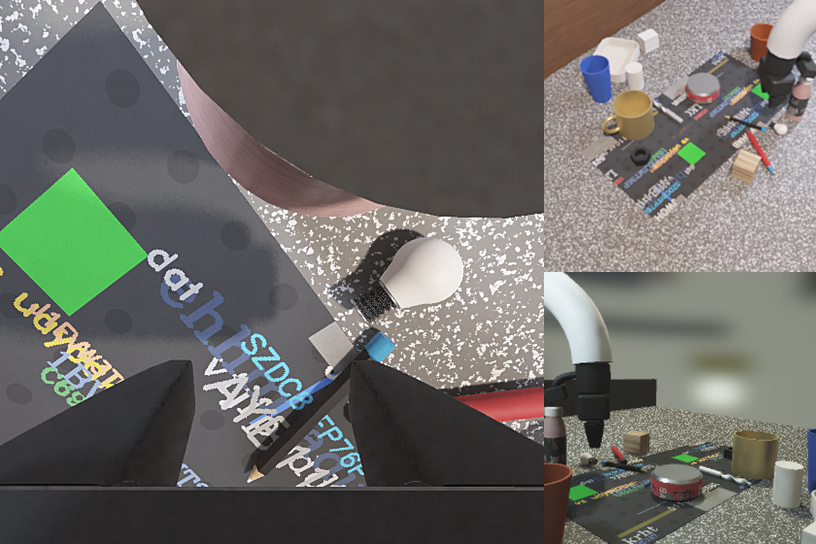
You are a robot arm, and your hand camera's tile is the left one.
- How far are the gripper fingertips from the pencil at (318, 408), in cm?
- 7.0cm.
- How should I move — left/right, up/down — so the gripper aims at the bulb, in cm?
- Right by 5.0cm, then up by 2.0cm.
- Suppose you drive the end effector forward by 1.4cm. Would you still come up short of the bulb? Answer yes or no.
- Yes.
